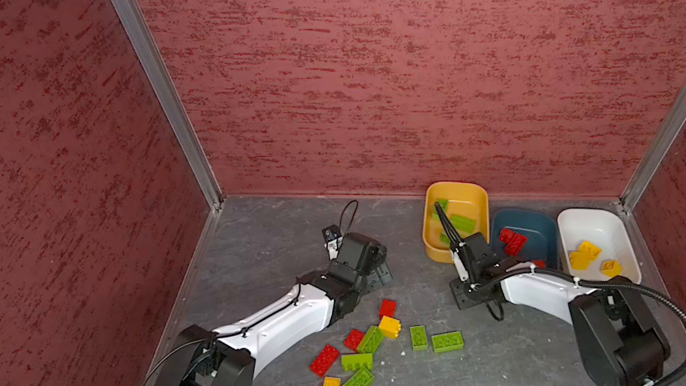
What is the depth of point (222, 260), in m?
1.106
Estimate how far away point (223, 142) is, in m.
1.131
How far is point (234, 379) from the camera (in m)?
0.449
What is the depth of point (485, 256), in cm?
82.0
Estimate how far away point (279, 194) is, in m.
1.272
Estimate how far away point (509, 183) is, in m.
1.239
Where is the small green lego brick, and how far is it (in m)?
(419, 336), 0.947 m
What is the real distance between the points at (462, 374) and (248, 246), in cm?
63.2
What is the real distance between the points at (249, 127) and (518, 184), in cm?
74.3
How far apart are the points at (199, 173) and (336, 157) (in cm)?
38.6
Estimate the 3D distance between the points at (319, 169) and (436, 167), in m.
0.321
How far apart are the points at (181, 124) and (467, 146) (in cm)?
71.0
